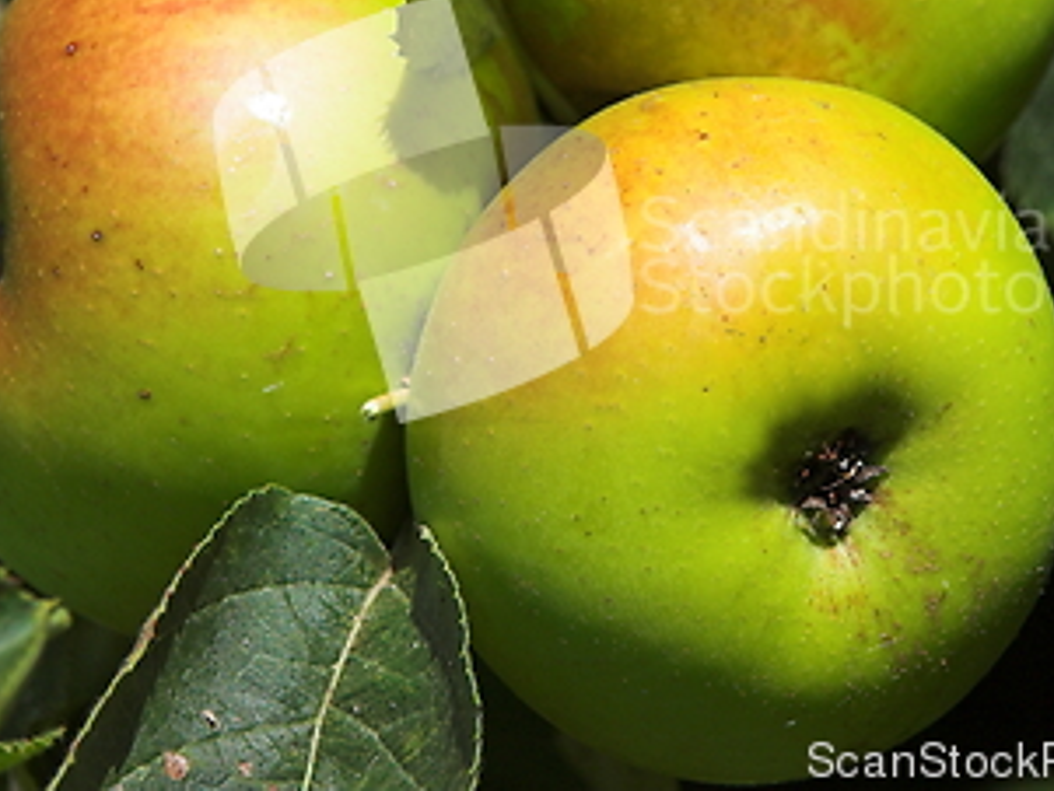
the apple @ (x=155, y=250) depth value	28.2 centimetres
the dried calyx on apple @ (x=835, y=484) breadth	0.8 centimetres
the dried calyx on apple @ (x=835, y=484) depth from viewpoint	28.3 centimetres
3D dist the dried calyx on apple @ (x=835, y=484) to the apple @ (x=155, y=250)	7.4 centimetres
